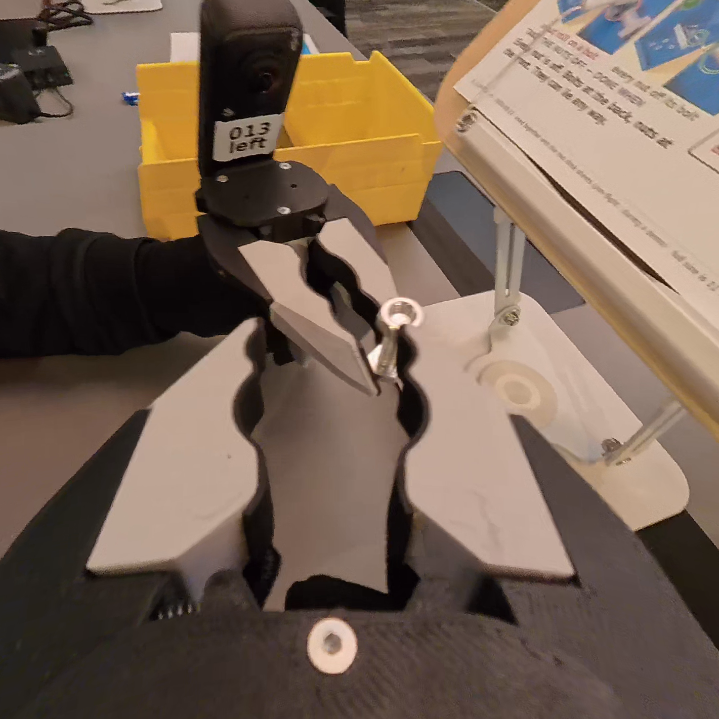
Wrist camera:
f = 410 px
In this photo, of the nut at <397, 312> and pixel <113, 447>, the one closer to the camera is pixel <113, 447>.
In this image, pixel <623, 130> is behind pixel <464, 388> by roughly 98 millimeters.
The offset in depth of pixel <19, 57> relative to pixel <84, 247> is 356 millimeters.
In camera coordinates, pixel <433, 75> has a depth of 2527 millimeters.
